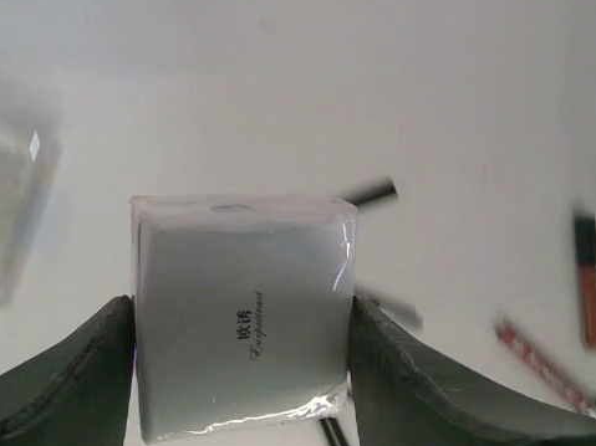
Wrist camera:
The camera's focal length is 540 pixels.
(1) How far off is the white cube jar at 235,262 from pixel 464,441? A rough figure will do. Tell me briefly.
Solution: Roughly 61 millimeters.
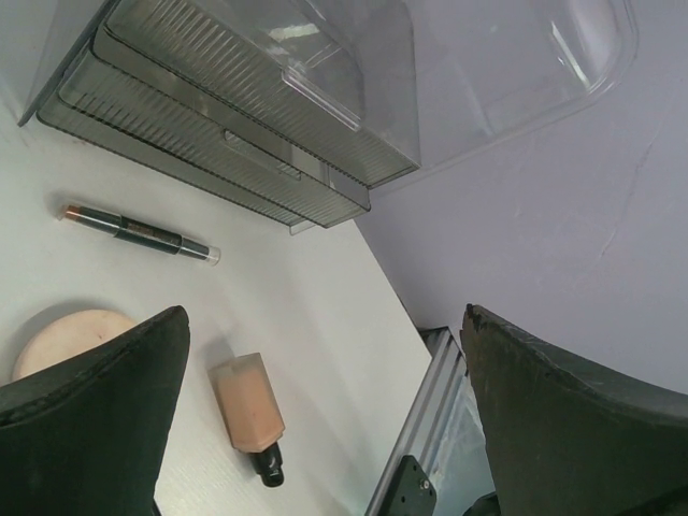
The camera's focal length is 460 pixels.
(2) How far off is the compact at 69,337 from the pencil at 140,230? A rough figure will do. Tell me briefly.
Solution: Roughly 88 millimeters.
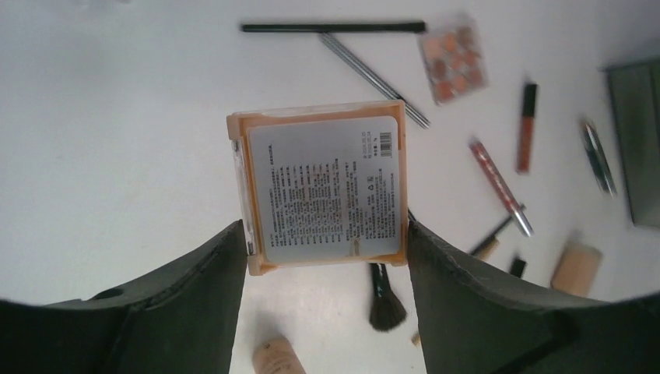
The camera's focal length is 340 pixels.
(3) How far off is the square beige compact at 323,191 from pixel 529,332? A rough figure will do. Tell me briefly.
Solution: Roughly 84 millimeters.
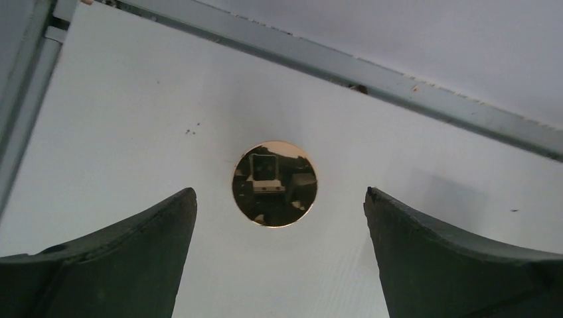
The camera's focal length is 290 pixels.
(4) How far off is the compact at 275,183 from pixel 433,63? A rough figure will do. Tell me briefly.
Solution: Roughly 153 millimeters.
